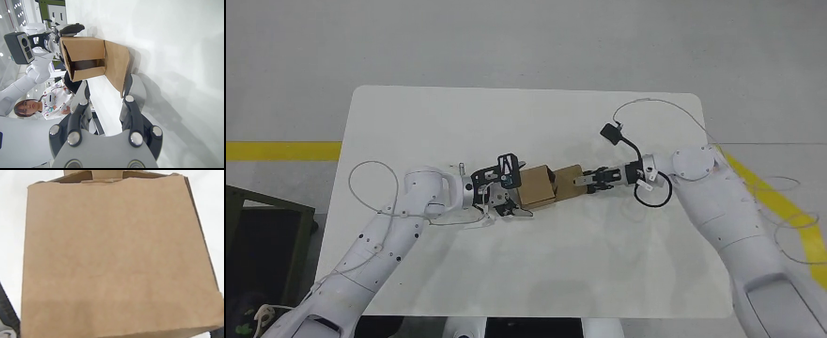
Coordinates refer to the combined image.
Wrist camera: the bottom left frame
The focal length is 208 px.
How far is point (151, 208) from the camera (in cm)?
9.9
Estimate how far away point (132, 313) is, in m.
0.08
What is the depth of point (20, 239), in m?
0.18
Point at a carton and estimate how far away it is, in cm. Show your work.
Location: (115, 261)
Opposite edges: (22, 262), (205, 242)
Size in pixels = sqrt((205 - 22)^2 + (262 - 242)^2) = 184 px
True size: about 8.1 cm
Depth = focal length * true size / size in pixels = 208 * 8.1 / 184 = 9.2 cm
